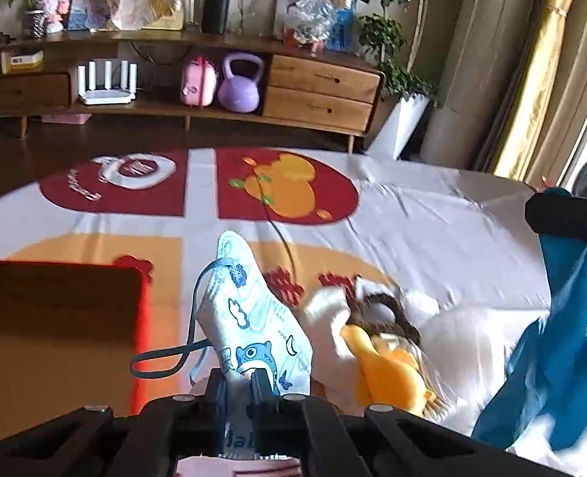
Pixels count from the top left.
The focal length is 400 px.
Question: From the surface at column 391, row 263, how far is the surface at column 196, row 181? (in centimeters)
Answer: 27.9 centimeters

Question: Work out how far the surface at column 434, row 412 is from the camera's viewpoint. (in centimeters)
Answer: 29.3 centimeters

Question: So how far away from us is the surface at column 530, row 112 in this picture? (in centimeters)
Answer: 160.0 centimeters

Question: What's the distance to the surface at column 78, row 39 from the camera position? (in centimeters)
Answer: 136.2 centimeters

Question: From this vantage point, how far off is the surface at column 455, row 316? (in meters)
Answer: 0.361 meters

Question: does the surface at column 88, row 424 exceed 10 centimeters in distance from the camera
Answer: No

